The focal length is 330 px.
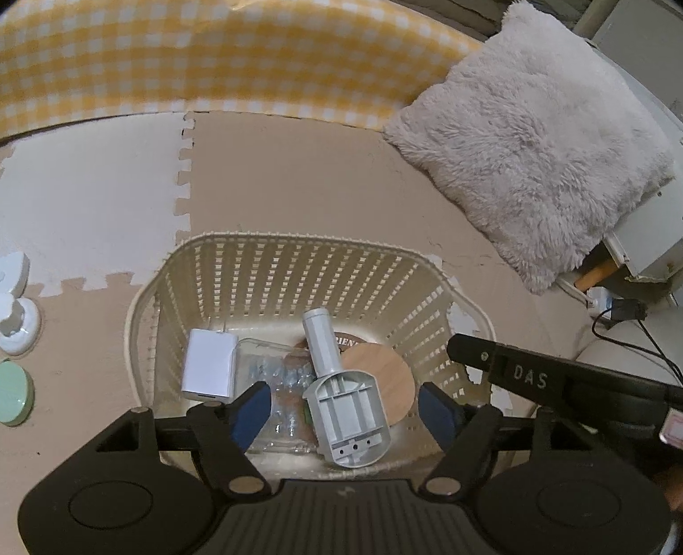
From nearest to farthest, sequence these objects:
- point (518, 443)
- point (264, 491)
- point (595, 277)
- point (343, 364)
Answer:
1. point (264, 491)
2. point (518, 443)
3. point (343, 364)
4. point (595, 277)

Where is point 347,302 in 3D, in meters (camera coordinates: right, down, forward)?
(0.005, 0.020, 0.261)

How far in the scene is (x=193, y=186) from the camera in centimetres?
32.6

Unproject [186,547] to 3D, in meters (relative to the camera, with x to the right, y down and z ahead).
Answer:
(-0.026, 0.043, 0.036)

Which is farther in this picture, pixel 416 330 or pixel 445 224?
pixel 445 224

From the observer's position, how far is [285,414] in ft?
0.695

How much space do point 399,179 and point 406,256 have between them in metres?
0.271

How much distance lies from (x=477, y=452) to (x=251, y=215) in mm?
308

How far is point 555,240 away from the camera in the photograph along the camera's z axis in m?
0.379

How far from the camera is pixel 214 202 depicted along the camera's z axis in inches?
12.74

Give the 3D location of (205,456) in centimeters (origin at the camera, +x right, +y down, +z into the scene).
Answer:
(-3.3, 4.3, 6.7)

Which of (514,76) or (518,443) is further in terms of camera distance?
(514,76)

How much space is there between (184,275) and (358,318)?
0.146m

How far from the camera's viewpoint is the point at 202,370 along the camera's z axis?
0.200 m

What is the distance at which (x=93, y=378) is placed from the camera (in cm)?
18.8

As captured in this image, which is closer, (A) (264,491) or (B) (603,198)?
(A) (264,491)

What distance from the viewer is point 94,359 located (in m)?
0.196

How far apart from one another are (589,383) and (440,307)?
14.6cm

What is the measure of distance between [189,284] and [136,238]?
0.128 meters

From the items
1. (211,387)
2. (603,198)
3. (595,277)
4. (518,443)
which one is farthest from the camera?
(595,277)

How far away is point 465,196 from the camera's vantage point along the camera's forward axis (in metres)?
0.446

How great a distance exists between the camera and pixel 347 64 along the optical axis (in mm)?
411

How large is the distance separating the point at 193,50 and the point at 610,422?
0.495 meters
